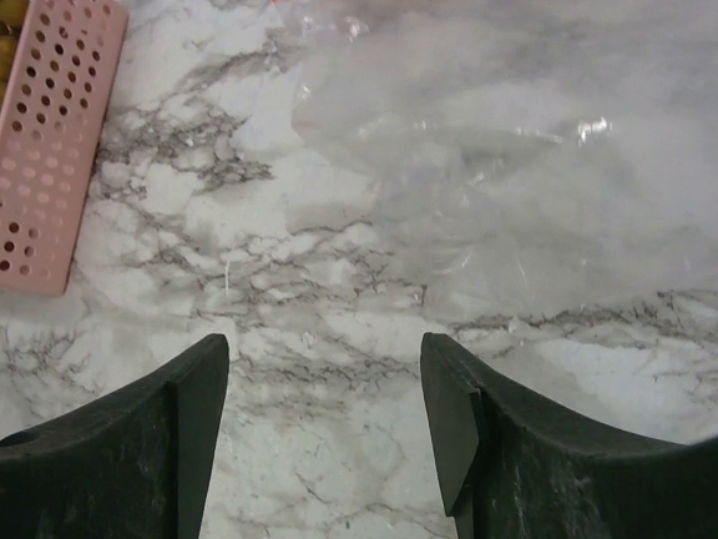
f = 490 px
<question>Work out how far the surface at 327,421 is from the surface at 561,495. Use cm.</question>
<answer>Around 24.0 cm.</answer>
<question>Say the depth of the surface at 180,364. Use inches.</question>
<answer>Around 4.4 in.</answer>
